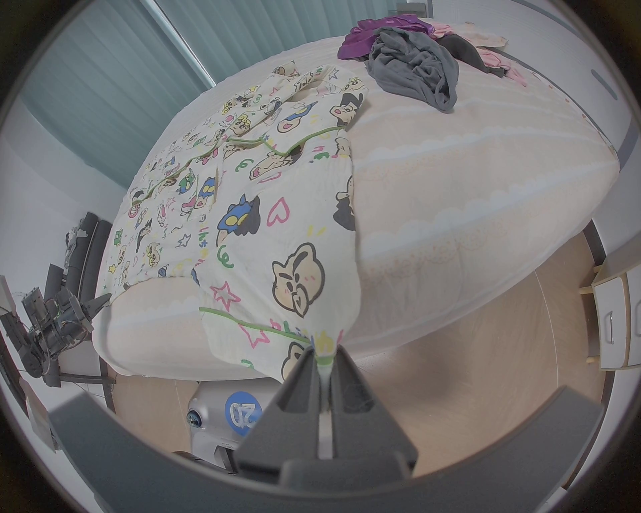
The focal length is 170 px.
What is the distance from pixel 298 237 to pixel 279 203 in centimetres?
3.4

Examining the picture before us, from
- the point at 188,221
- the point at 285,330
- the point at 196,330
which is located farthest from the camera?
the point at 188,221

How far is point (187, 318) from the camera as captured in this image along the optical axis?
0.133m

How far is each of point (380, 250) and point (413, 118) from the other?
0.537 feet

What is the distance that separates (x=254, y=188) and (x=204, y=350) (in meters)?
0.155

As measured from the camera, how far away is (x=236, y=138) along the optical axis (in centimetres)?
21.6

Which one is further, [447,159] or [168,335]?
[168,335]

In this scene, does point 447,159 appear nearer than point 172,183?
Yes

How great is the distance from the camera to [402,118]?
0.147 metres

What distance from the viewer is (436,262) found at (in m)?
0.101

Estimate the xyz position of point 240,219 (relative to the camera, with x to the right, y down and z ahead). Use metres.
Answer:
(-0.067, -0.031, 0.137)

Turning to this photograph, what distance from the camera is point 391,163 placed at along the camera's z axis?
12.8cm

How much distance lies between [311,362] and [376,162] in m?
0.151

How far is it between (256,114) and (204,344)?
331mm

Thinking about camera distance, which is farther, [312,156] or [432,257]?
[312,156]

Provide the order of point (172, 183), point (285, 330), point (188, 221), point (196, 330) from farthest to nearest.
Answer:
point (172, 183) > point (188, 221) > point (196, 330) > point (285, 330)

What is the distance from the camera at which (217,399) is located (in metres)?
0.252

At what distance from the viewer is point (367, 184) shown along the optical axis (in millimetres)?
127

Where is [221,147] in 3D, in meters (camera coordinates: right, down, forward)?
(-0.153, -0.170, 0.218)

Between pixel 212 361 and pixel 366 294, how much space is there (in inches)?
6.15

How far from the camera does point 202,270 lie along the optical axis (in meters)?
0.127

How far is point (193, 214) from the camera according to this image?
17.4cm

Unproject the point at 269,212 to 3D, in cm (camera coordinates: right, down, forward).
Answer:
(-3.6, -3.2, 12.0)
